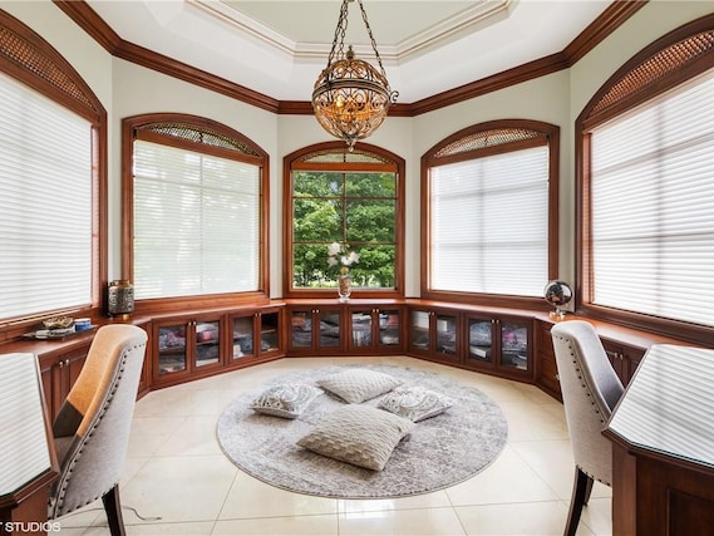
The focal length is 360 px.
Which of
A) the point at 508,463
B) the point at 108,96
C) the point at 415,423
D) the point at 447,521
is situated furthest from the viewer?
the point at 108,96

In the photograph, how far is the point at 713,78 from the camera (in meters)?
2.39

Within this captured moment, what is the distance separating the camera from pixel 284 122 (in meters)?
5.10

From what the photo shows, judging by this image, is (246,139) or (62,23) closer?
(62,23)

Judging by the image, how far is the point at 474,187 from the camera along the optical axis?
4.66 m

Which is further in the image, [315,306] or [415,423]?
[315,306]

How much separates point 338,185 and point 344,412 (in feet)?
11.2

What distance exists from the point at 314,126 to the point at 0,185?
3515mm

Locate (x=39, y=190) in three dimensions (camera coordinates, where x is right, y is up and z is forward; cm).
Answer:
(-250, 61, 283)

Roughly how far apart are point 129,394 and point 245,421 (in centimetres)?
154

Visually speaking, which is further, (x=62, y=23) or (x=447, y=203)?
(x=447, y=203)

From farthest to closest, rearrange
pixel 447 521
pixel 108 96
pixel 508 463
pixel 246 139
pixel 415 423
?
pixel 246 139 > pixel 108 96 > pixel 415 423 > pixel 508 463 > pixel 447 521

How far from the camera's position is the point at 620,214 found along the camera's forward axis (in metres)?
3.26

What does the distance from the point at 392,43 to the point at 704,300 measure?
381 cm

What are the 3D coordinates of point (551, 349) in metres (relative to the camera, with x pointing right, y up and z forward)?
(1.96, -0.82, 3.57)

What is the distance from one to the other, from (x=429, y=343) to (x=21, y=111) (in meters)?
4.57

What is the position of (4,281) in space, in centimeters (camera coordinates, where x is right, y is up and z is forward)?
(-248, -10, 253)

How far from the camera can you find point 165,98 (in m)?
4.02

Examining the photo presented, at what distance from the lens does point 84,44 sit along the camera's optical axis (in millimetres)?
3232

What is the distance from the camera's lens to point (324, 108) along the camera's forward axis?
2580 millimetres

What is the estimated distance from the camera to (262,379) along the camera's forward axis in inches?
159

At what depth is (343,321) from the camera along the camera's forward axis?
16.0ft

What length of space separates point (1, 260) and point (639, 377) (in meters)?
3.87
